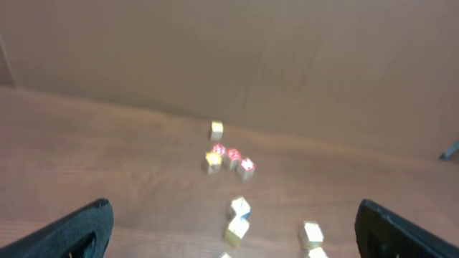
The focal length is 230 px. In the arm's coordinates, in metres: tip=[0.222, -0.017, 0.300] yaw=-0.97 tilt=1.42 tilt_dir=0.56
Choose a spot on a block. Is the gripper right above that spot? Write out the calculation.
Block: pixel (237, 230)
Where the gripper would land: below the picture
Offset right in the picture ≈ 0.089 m
Offset up in the picture ≈ 0.173 m
Picture right, in the arm's axes = (cos(yaw), sin(yaw)) = (cos(-0.97), sin(-0.97)) = (0.565, -0.825)
Picture up, in the arm's axes = (-sin(yaw), cos(yaw)) = (0.825, 0.565)
Move = offset right × picture right + offset up × picture up = 0.089 × (0.565, -0.825) + 0.173 × (0.825, 0.565) = (0.193, 0.024) m
Goal = tip + move = (0.222, -0.017) + (0.193, 0.024) = (0.415, 0.007) m
Distance to move = √(0.193² + 0.024²) = 0.194 m
Lined up (within 0.02 m)? 0.194 ≥ 0.02, so no
